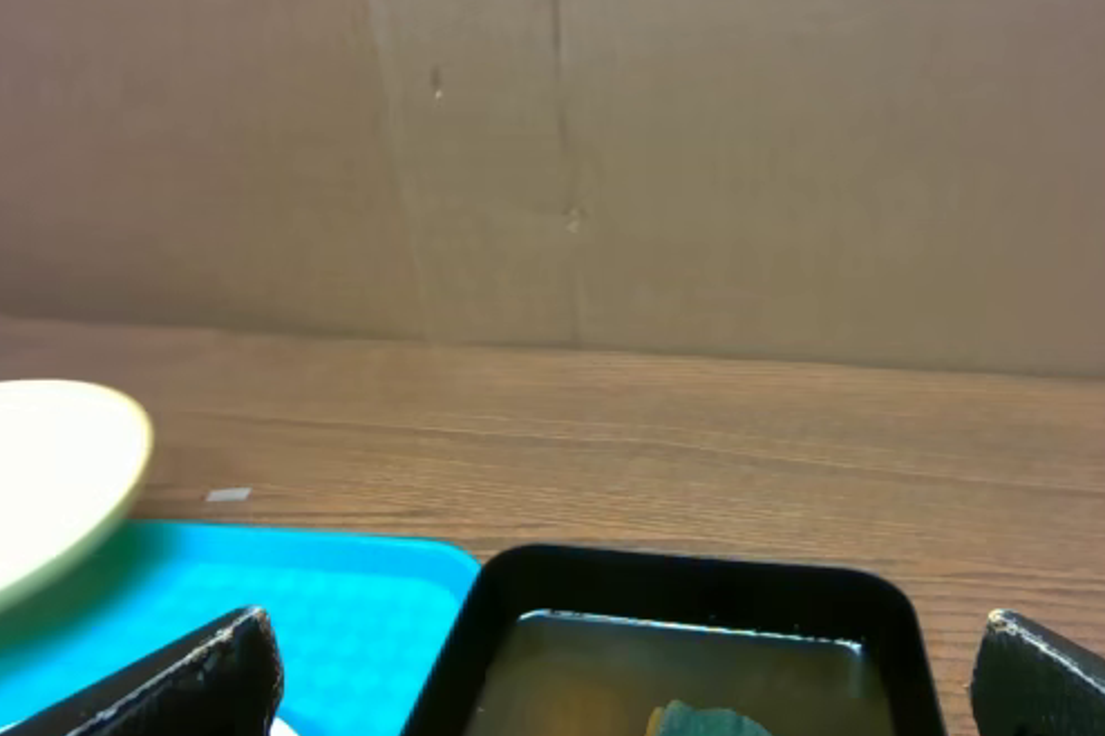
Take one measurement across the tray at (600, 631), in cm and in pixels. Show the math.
Real span ≈ 19.1 cm
Edges: (435, 666), (927, 666)
Span in the image = 927 − 435 = 492 px
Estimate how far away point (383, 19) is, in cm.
54.8
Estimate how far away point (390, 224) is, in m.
0.629
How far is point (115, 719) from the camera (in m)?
0.066
